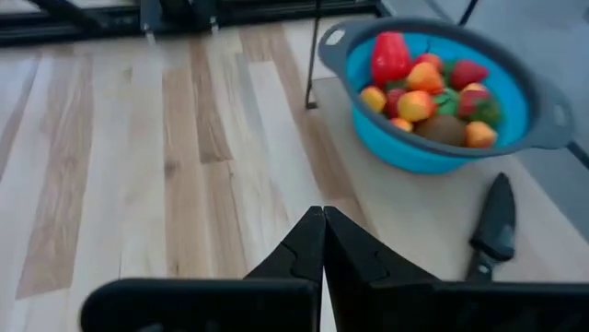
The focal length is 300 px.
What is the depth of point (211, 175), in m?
0.36
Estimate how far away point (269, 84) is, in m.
0.46
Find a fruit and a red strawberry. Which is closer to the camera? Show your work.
Fruit: at (416, 106), depth ≈ 28.3 cm
Red strawberry: at (469, 73), depth ≈ 32.2 cm
Comparison: 28.3 < 32.2
Answer: fruit
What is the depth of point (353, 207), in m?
0.35
